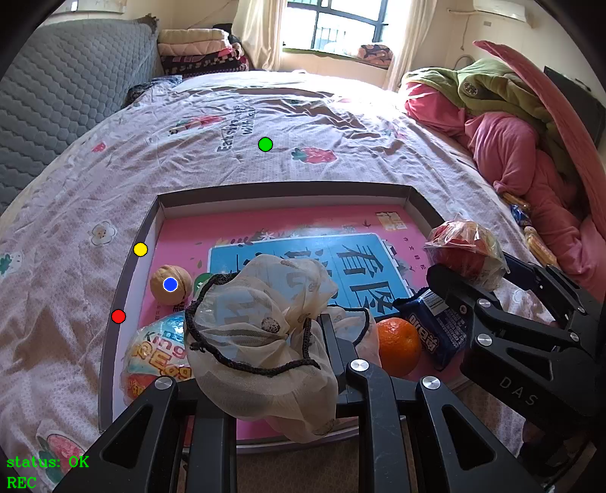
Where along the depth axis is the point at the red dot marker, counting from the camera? ~12.7 centimetres
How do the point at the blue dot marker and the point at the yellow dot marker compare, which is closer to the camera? the point at the blue dot marker
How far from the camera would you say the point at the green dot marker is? ~35.2 centimetres
